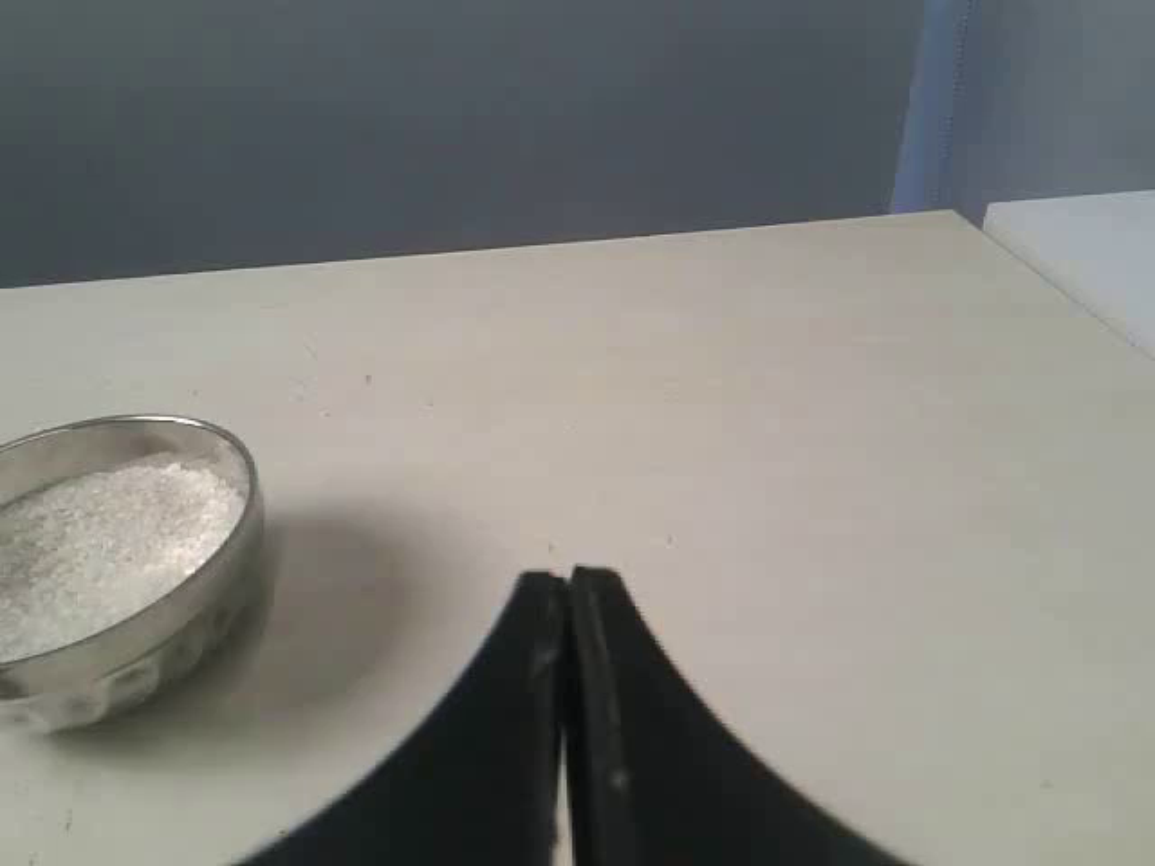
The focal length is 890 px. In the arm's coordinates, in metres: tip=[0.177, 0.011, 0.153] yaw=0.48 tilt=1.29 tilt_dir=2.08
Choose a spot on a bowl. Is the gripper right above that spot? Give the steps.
Bowl: pixel (172, 623)
Spot straight below the gripper: below the picture
Gap right in the picture ≈ -0.139 m
Gap up in the picture ≈ 0.114 m
Picture right, in the arm's axes = (cos(yaw), sin(yaw)) = (cos(0.48), sin(0.48)) = (0.887, 0.462)
Picture up, in the arm's axes = (-sin(yaw), cos(yaw)) = (-0.462, 0.887)
Move = gap right × picture right + gap up × picture up = -0.139 × (0.887, 0.462) + 0.114 × (-0.462, 0.887) = (-0.176, 0.037) m
Goal = tip + move = (0.177, 0.011) + (-0.176, 0.037) = (0.001, 0.048) m
Distance to move = √((-0.176)² + 0.037²) = 0.180 m
Lined up (within 0.02 m)? 0.180 ≥ 0.02, so no
